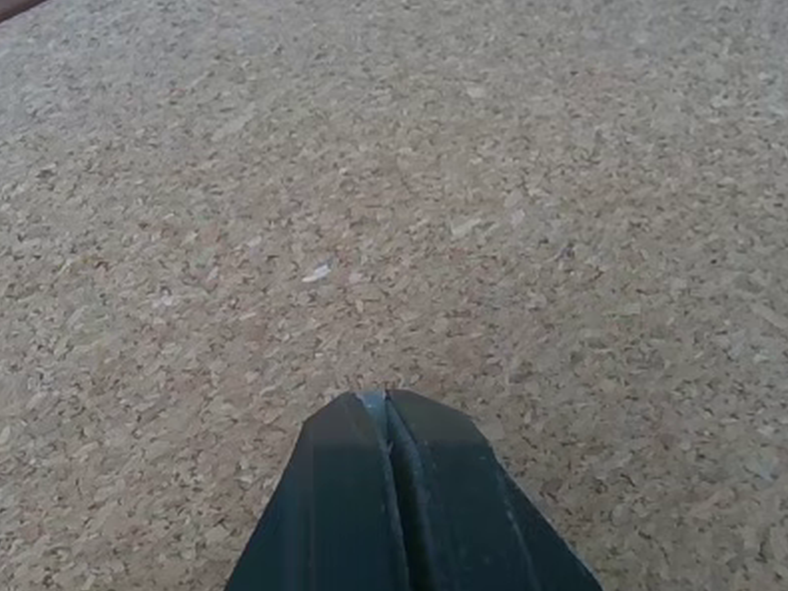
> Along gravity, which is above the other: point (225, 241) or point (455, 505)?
Point (455, 505)
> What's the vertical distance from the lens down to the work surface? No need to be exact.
9 centimeters
